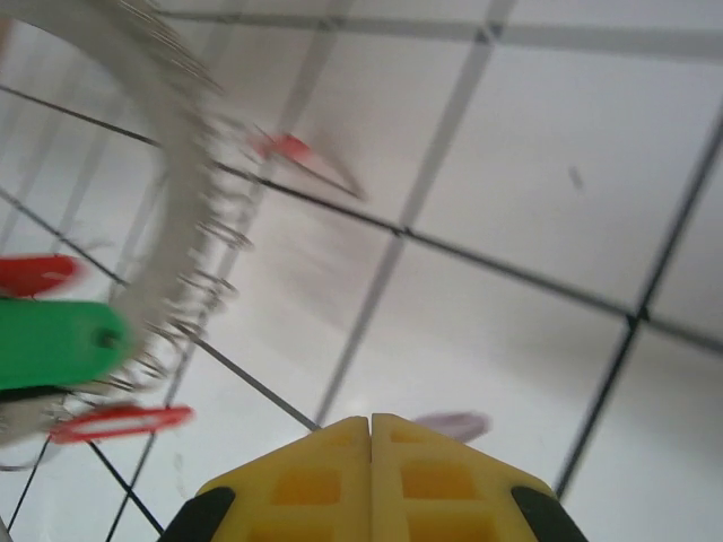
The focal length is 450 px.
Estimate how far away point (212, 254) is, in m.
0.268
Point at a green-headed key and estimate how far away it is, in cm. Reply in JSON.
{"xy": [57, 343], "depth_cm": 12.3}
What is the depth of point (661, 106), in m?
0.163
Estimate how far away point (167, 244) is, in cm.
14.2
